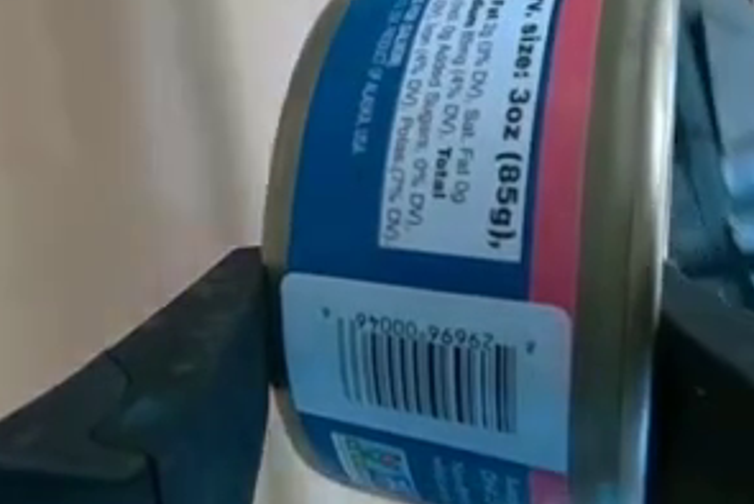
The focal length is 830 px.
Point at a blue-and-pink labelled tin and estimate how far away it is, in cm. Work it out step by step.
Location: (466, 236)
Edge pixels: (264, 220), (666, 251)
Apparent span = √((666 - 264)² + (251 - 220)²) = 403 px
Real span ≈ 4.3 cm
Depth = focal length × real span / apparent span = 830 × 4.3 / 403 = 8.9 cm
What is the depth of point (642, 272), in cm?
7.8
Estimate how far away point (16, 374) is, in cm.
31.1
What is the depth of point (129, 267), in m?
0.364
